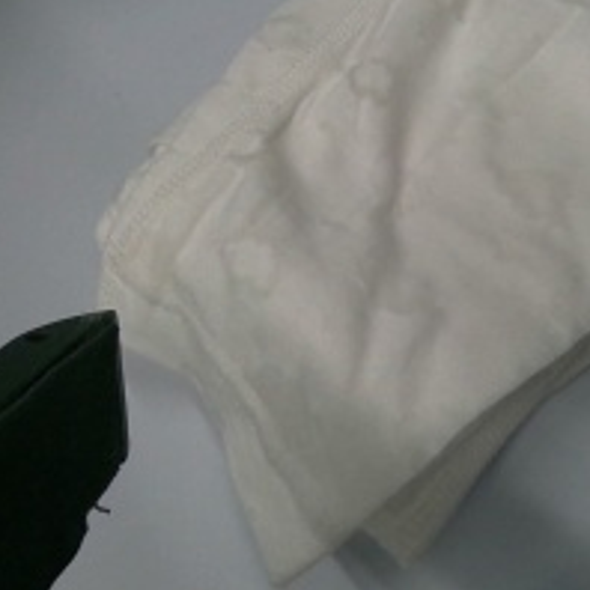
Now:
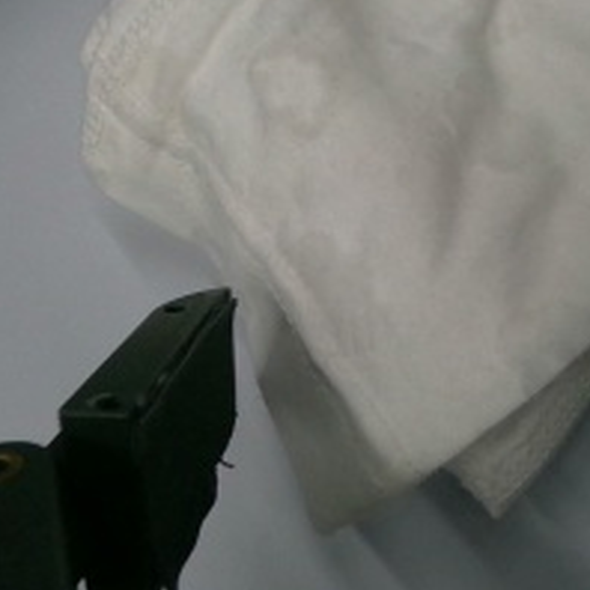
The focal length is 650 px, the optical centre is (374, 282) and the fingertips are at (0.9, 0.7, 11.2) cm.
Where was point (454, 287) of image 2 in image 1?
[364, 399]
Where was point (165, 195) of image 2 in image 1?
[160, 339]
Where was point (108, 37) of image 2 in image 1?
[118, 225]
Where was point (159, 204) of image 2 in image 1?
[155, 346]
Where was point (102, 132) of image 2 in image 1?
[113, 294]
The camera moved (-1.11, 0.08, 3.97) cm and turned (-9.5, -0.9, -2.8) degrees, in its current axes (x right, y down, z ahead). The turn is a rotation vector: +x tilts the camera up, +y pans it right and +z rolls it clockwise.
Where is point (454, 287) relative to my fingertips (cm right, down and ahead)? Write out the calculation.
Match in image 1: (364, 399)
Lens distortion: small
Corrected for the turn = (364, 399) rotated by (9.5, 0.9, 2.8) degrees = (371, 290)
Shift in x = 371 − 454 = -83 px
Pixels from centre = 371 − 374 = -3 px
Depth = (focal length × move right − pixels from centre × move ahead) ÷ shift = (650 × (-1.11) − (-3) × 3.97) ÷ (-83) = (-721.5 − (-11.91)) ÷ (-83) = -709.59 ÷ (-83) = 8.5 cm
Right of the camera = (x − centre x) × depth ÷ focal length = (454 − 374) × 8.5 ÷ 650 = 1.0 cm
Down from the camera = (y − centre y) × depth ÷ focal length = (287 − 282) × 8.5 ÷ 650 = 0.1 cm
From the fingertips = (right, down, depth) − fingertips = (1.0, 0.1, 8.5) − (0.9, 0.7, 11.2) = (0.1, -0.6, -2.7) cm
Would the fingertips close on that exact spot? maybe
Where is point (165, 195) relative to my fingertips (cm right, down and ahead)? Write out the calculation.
Match in image 1: (160, 339)
Lens distortion: small
Corrected for the turn = (160, 339) rotated by (9.5, 0.9, 2.8) degrees = (171, 221)
Shift in y = 221 − 195 = 26 px
Pixels from centre = 221 − 282 = -61 px
Depth = (focal length × move down − pixels from centre × move ahead) ÷ shift = (650 × 0.08 − (-61) × 3.97) ÷ 26 = (52 − (-242.17)) ÷ 26 = 294.17 ÷ 26 = 11.3 cm
Right of the camera = (x − centre x) × depth ÷ focal length = (165 − 374) × 11.3 ÷ 650 = -3.6 cm
Down from the camera = (y − centre y) × depth ÷ focal length = (195 − 282) × 11.3 ÷ 650 = -1.5 cm
From the fingertips = (right, down, depth) − fingertips = (-3.6, -1.5, 11.3) − (0.9, 0.7, 11.2) = (-4.5, -2.2, 0.1) cm
Would the fingertips close on that exact spot? no
